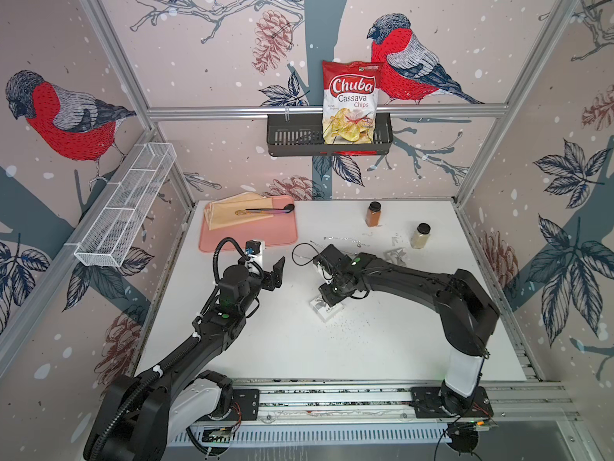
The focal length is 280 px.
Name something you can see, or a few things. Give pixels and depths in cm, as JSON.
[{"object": "Chuba cassava chips bag", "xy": [350, 89], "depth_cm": 84.5}, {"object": "black wire basket", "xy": [289, 135], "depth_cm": 95.5}, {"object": "beige cloth", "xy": [220, 214], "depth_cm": 118.5}, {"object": "iridescent black spoon", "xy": [290, 208], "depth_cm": 118.1}, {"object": "white mesh shelf", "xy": [125, 201], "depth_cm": 80.1}, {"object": "orange spice jar", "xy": [373, 216], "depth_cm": 110.4}]
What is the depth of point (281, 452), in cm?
68.2
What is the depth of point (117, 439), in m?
0.406
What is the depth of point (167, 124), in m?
0.997
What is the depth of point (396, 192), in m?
1.254
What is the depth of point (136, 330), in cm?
90.5
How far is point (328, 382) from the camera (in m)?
0.803
